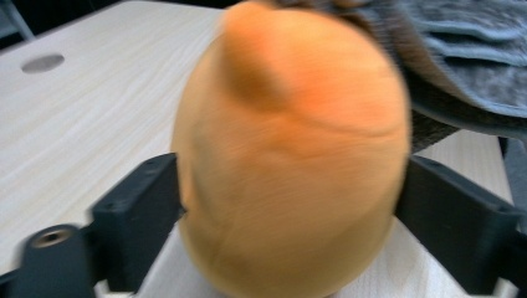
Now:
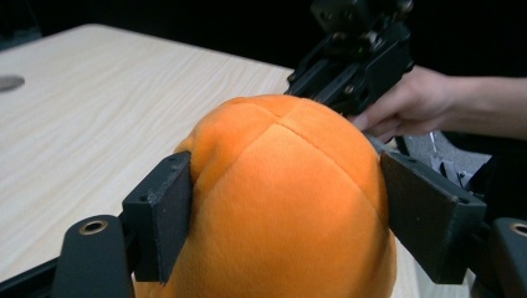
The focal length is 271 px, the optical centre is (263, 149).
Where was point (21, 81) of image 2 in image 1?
[62, 58]
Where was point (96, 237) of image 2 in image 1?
on the gripper
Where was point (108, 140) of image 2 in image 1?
[136, 113]
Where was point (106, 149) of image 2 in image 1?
[133, 122]
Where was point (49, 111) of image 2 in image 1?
[82, 85]
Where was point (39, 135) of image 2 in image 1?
[71, 110]
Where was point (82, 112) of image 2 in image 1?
[113, 85]
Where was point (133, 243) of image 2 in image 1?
on the gripper
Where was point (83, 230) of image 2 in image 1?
on the gripper
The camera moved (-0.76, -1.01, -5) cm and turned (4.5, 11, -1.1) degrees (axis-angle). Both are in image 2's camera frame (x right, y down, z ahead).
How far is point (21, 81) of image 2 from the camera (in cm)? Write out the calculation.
Same point in image 1: (62, 58)
Lens distortion: small
Without the rotation = (62, 58) rotated by (-4.5, -11, 1.1) degrees = (-24, 62)
Disparity in x = -24 - 21 = -45 px
Pixels from centre = -24 - 263 = -287 px
Depth = (focal length × move right - pixels from centre × move ahead) / disparity = (271 × (-0.76) - (-287) × (-5)) / (-45) = (-205.96 - 1435) / (-45) = -1640.96 / (-45) = 36.5 cm
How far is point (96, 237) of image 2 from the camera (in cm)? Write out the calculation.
Same point in image 1: it moves with the camera, so can't triangulate
Depth ≈ 5.9 cm
